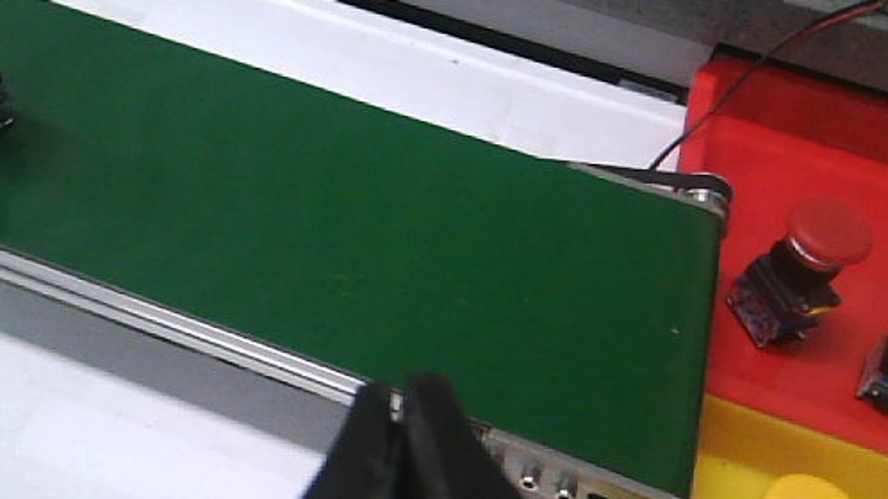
<question>find the forward offset of the green conveyor belt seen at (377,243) from the fingertips along the gripper's pointing direction
I need it in metres. Tell me briefly.</question>
<answer>Close to 0.253 m.</answer>
<question>In which direction and by how much should the end effector translate sideways to align with the green conveyor belt? I need it in metres. Tell me briefly.</question>
<answer>0.012 m to the left.</answer>
<question>How far apart sideways are the gripper tips and the red button seen at (830,230), and in what direction? I need it in metres. Tell me briefly.</question>
<answer>0.193 m to the right, approximately.</answer>
<question>what's the forward distance to the red button seen at (830,230) from the fingertips along the gripper's pointing direction
I need it in metres. Tell me briefly.</question>
<answer>I'd say 0.277 m.</answer>
